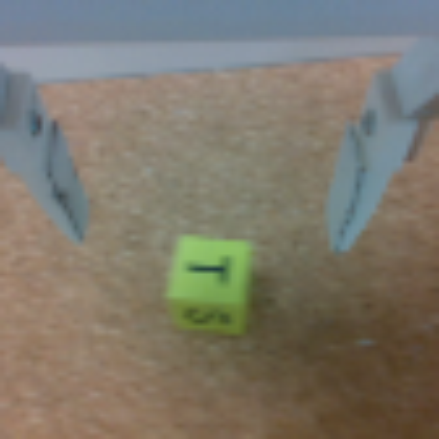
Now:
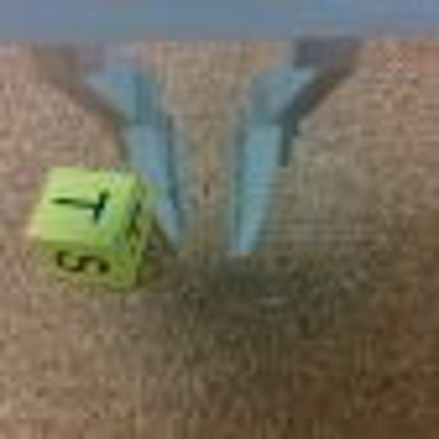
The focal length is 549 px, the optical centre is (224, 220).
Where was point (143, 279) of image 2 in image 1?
[252, 325]
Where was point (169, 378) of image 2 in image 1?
[286, 410]
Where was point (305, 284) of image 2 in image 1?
[388, 327]
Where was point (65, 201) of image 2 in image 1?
[193, 266]
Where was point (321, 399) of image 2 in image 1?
[412, 426]
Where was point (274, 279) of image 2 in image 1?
[361, 323]
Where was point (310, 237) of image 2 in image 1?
[388, 286]
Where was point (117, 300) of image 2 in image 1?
[233, 344]
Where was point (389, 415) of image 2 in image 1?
out of view
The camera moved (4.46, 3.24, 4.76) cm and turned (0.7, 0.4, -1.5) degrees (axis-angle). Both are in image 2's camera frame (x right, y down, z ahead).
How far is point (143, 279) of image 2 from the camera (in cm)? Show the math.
In image 1: (252, 325)
Lens distortion: small
Without the rotation = (252, 325) rotated by (-0.7, -0.4, 1.5) degrees = (245, 333)
Parallax in x = 245 - 143 = 102 px
Pixels from centre = 245 - 224 = 21 px
Depth = (focal length × move right - pixels from centre × move ahead) / parallax = (549 × 4.46 - 21 × 4.76) / 102 = (2448.54 - 99.96) / 102 = 2348.58 / 102 = 23.0 cm
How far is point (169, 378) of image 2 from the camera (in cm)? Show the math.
In image 1: (286, 410)
Lens distortion: small
Without the rotation = (286, 410) rotated by (-0.7, -0.4, 1.5) degrees = (277, 419)
Parallax in x = 277 - 169 = 108 px
Pixels from centre = 277 - 224 = 53 px
Depth = (focal length × move right - pixels from centre × move ahead) / parallax = (549 × 4.46 - 53 × 4.76) / 108 = (2448.54 - 252.28) / 108 = 2196.26 / 108 = 20.3 cm
